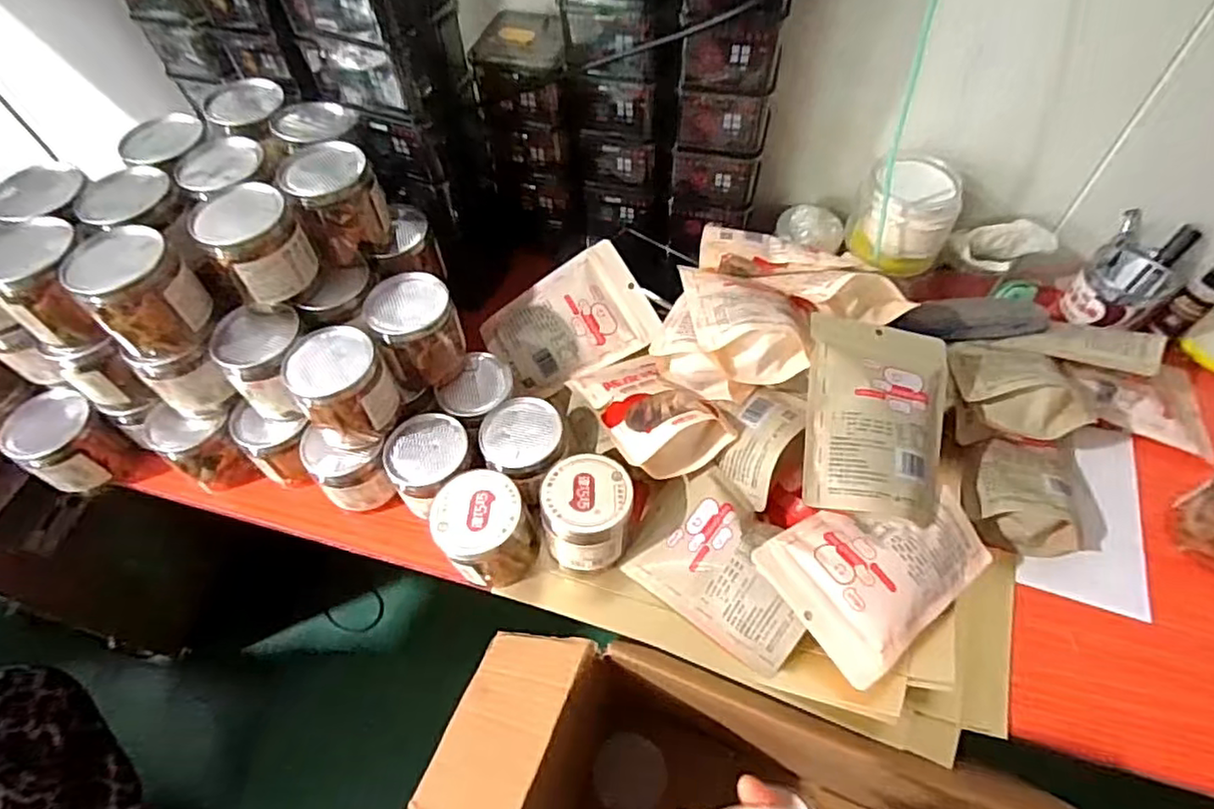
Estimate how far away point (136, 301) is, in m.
0.523
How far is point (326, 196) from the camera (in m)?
0.593
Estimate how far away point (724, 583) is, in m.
0.572
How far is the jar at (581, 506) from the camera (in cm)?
60.3
